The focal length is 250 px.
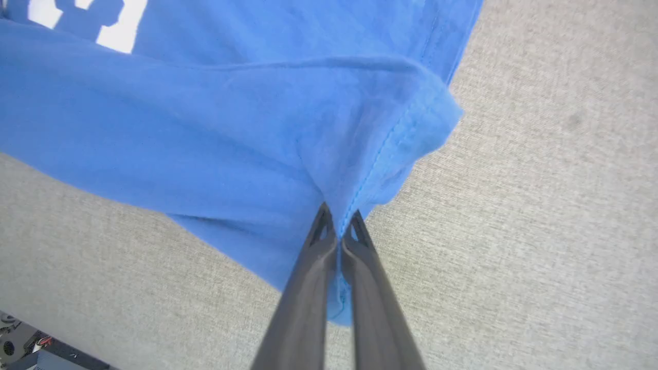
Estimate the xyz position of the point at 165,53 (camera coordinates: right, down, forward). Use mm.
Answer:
(-94, -74, 142)

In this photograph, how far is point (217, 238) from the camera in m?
0.143

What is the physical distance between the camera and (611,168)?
0.129 meters

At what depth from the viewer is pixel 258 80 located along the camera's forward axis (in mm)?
133

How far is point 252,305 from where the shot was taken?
14.4 centimetres

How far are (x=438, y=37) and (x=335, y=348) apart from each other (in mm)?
178

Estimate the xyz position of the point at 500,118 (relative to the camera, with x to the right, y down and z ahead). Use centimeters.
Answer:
(9.0, -3.4, 13.2)

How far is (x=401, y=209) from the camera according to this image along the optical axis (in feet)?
0.440

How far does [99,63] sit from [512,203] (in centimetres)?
24.0

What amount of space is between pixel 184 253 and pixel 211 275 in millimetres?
20

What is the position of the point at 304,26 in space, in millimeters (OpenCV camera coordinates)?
(-14, -85, 137)

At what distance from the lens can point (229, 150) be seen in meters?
0.138

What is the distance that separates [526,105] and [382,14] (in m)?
0.090

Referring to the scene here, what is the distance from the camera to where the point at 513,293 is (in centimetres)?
13.1

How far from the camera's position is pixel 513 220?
0.131 m

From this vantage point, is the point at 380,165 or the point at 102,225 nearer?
the point at 380,165

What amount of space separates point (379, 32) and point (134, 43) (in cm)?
14.2

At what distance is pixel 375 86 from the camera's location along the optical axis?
127 mm

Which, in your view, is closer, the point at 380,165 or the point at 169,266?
the point at 380,165

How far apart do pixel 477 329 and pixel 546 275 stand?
0.046m
